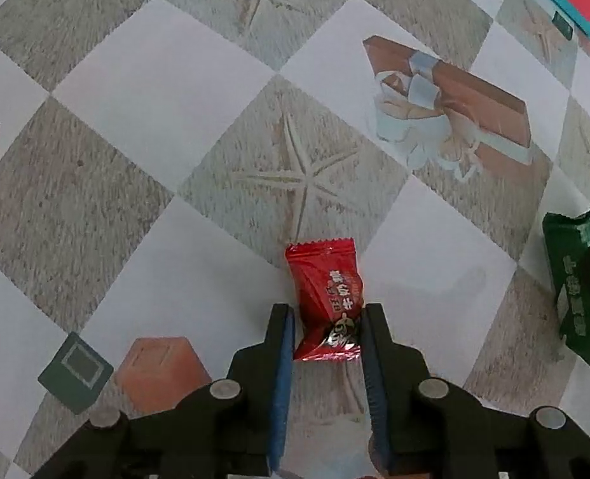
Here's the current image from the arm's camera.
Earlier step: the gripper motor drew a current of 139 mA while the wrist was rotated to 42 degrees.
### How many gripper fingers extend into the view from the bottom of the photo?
Two gripper fingers extend into the view.

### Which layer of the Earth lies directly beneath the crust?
The mantle.

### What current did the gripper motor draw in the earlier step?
The gripper motor drew a current of 139 mA.

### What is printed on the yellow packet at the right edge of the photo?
The packet at the right edge is green rather than yellow, and its pale markings are not clearly legible.

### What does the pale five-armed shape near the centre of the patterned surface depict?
It depicts a starfish.

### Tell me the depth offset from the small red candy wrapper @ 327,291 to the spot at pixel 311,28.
2.8 centimetres

